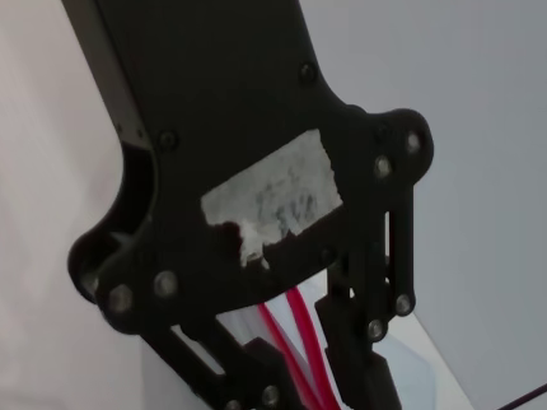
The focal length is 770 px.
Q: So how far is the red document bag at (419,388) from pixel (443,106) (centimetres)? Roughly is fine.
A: 17 centimeters.
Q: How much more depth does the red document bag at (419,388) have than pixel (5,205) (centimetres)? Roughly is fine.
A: 10 centimeters.
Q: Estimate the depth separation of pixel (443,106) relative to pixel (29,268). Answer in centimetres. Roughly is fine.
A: 12 centimeters.
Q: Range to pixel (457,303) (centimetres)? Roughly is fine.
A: 48 centimeters.
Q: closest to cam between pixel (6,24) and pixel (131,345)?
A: Pixel (131,345).
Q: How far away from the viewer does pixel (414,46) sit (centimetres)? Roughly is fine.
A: 47 centimeters.
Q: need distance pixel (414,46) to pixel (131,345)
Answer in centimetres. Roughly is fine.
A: 25 centimeters.
